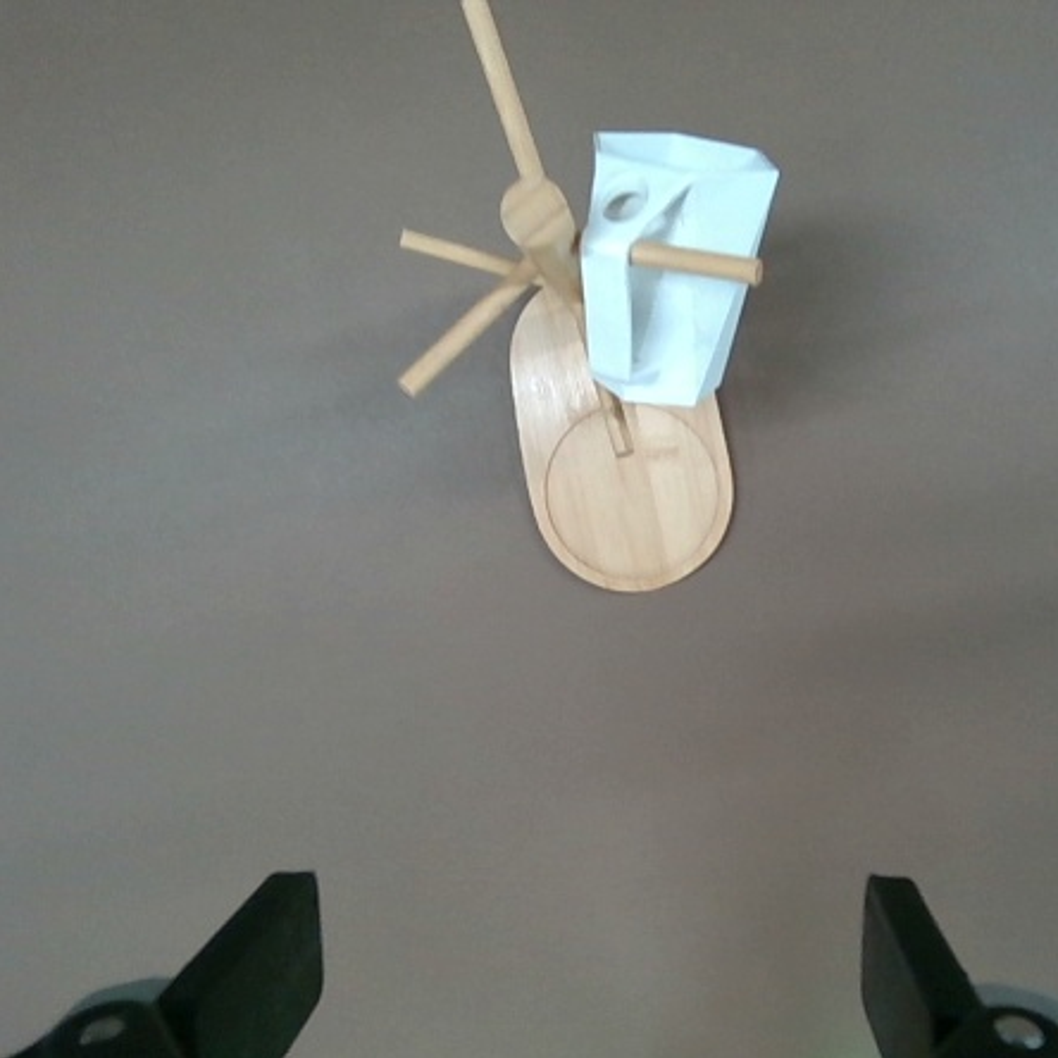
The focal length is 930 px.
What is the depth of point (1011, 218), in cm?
60.5
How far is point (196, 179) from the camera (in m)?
0.614
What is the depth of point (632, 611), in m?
0.650
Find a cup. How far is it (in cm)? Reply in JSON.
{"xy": [677, 337], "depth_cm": 39.4}
